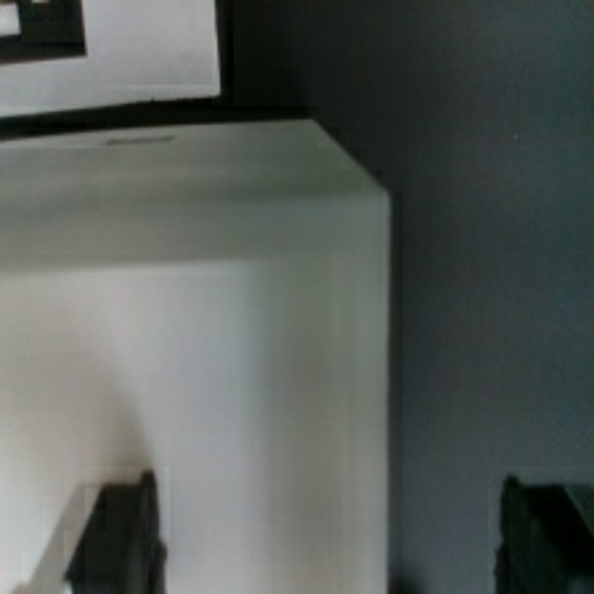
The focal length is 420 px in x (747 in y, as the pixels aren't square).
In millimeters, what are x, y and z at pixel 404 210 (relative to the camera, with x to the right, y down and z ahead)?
(44, -20, 180)

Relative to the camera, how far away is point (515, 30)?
172mm

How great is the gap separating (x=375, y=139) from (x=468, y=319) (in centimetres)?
6.3

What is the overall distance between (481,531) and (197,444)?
159 millimetres

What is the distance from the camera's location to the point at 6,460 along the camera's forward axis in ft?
0.328

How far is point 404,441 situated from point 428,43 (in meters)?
0.099

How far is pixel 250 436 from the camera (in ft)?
0.335

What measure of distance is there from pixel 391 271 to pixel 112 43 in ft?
0.409

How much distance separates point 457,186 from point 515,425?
0.235 ft

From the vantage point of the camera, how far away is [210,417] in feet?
0.331

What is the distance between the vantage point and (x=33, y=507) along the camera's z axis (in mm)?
102

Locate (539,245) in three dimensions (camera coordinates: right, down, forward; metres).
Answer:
(0.105, -0.012, 0.186)

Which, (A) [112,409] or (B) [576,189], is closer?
(A) [112,409]

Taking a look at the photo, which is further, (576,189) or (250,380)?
(576,189)

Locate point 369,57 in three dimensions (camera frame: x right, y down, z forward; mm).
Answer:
(28, -54, 170)

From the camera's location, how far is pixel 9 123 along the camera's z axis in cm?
16.6

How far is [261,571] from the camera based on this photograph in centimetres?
10.8

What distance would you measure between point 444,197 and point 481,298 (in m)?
0.032

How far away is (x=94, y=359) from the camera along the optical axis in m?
0.097

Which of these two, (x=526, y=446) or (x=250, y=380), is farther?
(x=526, y=446)

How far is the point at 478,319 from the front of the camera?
0.189 metres
